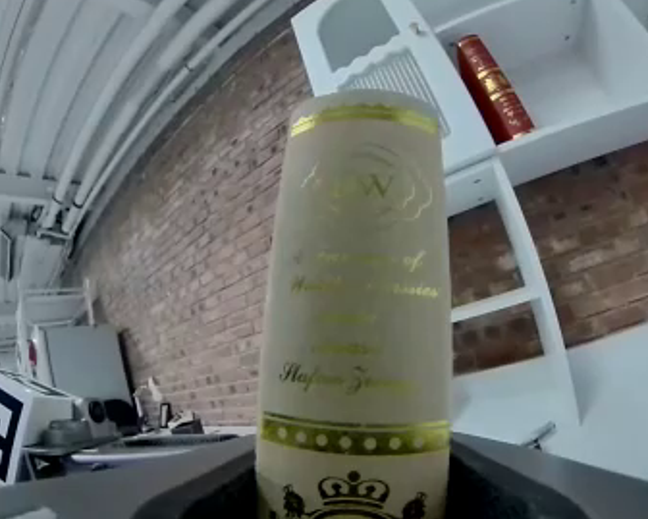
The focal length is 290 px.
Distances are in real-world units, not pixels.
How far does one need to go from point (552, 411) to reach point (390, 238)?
24.23 inches

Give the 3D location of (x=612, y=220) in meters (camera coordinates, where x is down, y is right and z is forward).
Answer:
(-0.117, 0.726, 0.539)

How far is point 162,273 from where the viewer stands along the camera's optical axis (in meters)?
1.622

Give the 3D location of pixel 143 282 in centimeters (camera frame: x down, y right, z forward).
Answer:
(13.2, -117.2, 177.1)

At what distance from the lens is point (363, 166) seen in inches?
3.38

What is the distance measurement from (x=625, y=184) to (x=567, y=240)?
0.743 feet

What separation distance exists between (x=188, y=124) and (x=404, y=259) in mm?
1884

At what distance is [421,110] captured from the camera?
3.73 inches

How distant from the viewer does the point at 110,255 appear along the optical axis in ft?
7.059

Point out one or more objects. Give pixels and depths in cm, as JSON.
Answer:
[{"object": "red book", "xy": [490, 87], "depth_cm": 48.1}]

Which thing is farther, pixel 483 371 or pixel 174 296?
pixel 174 296

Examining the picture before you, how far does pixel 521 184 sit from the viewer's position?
676 mm

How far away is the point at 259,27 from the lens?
4.363 feet

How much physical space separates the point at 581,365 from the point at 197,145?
1829 millimetres

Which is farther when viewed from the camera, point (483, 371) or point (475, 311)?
point (483, 371)

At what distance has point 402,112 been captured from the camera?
9.2 cm

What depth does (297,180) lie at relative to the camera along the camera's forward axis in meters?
0.093

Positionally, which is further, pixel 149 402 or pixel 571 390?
pixel 149 402
